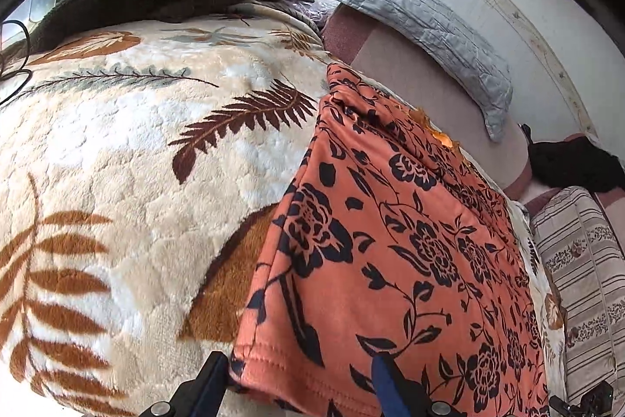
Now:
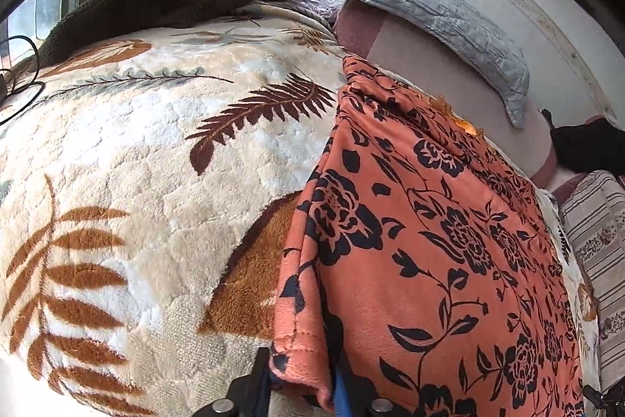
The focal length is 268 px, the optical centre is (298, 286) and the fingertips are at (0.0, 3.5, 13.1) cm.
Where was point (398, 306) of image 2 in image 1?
[366, 317]
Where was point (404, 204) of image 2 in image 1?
[376, 218]
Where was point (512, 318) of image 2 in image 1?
[475, 327]
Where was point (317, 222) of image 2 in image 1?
[291, 236]
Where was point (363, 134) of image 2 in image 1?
[341, 146]
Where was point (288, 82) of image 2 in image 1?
[272, 89]
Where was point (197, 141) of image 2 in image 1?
[180, 148]
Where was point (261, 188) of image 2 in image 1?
[240, 200]
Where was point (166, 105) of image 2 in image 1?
[151, 107]
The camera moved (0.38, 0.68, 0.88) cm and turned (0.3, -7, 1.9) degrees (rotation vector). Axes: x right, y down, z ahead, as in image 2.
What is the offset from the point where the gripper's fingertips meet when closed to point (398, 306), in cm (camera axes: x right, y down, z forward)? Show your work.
Match in image 1: (366, 317)
Lens distortion: small
Corrected for the turn = (366, 317) rotated by (-0.3, 7, -1.9) degrees = (403, 317)
Disparity in y = 317 − 306 = 11 px
Pixels from centre = 317 − 286 = 31 px
Depth = (focal length × move down − pixels from centre × move ahead) ÷ disparity = (268 × 0.68 − 31 × 0.88) ÷ 11 = (182.24 − 27.28) ÷ 11 = 154.96 ÷ 11 = 14.1 cm
Right of the camera ≈ 5.6 cm
Down from the camera ≈ 1.1 cm
Offset = (right, down, depth) − fingertips = (5.6, 1.1, 14.1) − (0.0, 3.5, 13.1) = (5.6, -2.4, 1.0) cm
Between the fingers? no
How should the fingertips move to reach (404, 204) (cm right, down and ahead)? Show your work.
Match in image 1: (376, 218)
Lens distortion: small
Corrected for the turn = (376, 218) rotated by (-0.3, 7, -1.9) degrees = (410, 213)
Disparity in y = 213 − 204 = 9 px, too small to triangulate
Depth ≈ 18.8 cm
Right of the camera ≈ 8.2 cm
Down from the camera ≈ -6.4 cm
Offset = (right, down, depth) − fingertips = (8.2, -6.4, 18.8) − (0.0, 3.5, 13.1) = (8.2, -9.9, 5.7) cm
Between the fingers? no
